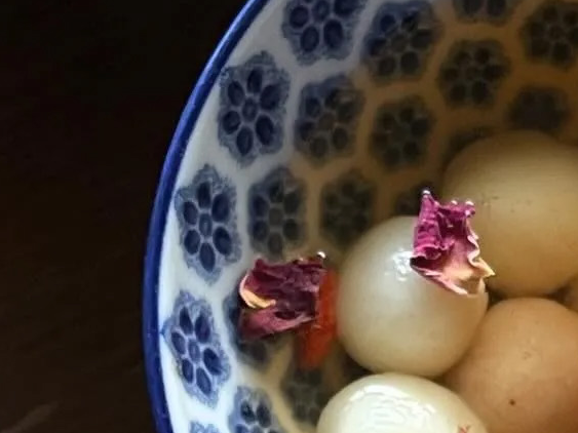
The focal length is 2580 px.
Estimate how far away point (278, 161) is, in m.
0.253
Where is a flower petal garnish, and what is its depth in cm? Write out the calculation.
Pixel: (448, 246)
Edge pixels: (424, 192), (467, 293)
Size in the image = sqrt((467 - 424)^2 + (293 - 192)^2) = 110 px
True size: about 1.1 cm
Depth = focal length * true size / size in the image = 2580 * 1.1 / 110 = 25.8 cm
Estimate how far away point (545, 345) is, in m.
0.260
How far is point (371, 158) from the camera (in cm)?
26.5
